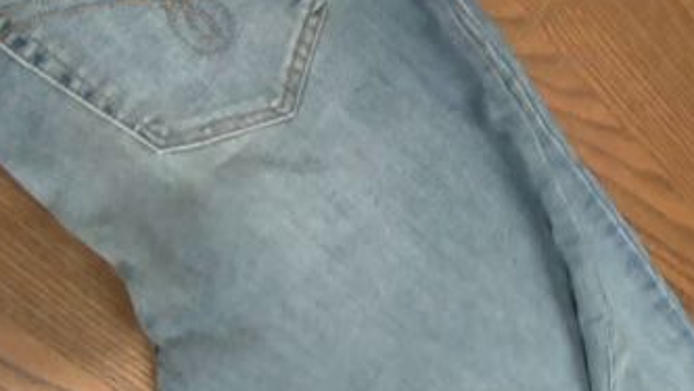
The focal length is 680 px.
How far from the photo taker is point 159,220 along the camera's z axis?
317 millimetres

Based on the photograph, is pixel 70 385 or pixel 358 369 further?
pixel 358 369

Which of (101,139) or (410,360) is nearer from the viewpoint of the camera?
(101,139)

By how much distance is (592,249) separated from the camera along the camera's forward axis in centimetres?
39.7

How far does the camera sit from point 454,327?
1.204ft

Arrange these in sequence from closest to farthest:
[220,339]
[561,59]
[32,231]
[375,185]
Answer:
[32,231] → [220,339] → [375,185] → [561,59]

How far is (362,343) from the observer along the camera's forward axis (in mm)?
350

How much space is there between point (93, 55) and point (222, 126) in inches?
2.49

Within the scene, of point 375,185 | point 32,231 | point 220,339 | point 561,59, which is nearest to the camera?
point 32,231

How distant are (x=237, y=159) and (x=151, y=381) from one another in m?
0.11

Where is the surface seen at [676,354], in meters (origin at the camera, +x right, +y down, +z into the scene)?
(0.211, 0.102, 0.419)

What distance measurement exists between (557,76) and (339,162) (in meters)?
0.14

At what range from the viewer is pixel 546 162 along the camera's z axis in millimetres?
385

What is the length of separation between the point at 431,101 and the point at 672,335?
22.1cm

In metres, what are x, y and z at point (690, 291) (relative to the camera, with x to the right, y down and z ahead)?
(0.223, 0.062, 0.424)

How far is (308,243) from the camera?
339 millimetres

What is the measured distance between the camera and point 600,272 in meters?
0.40

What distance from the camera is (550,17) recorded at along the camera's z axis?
385mm

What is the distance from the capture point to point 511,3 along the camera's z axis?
37.6cm

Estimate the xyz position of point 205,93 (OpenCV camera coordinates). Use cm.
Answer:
(-6.5, -4.7, 32.3)

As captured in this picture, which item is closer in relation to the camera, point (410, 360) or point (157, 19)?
point (157, 19)

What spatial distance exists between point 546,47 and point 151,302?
0.25 m

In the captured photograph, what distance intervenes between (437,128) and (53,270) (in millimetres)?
199
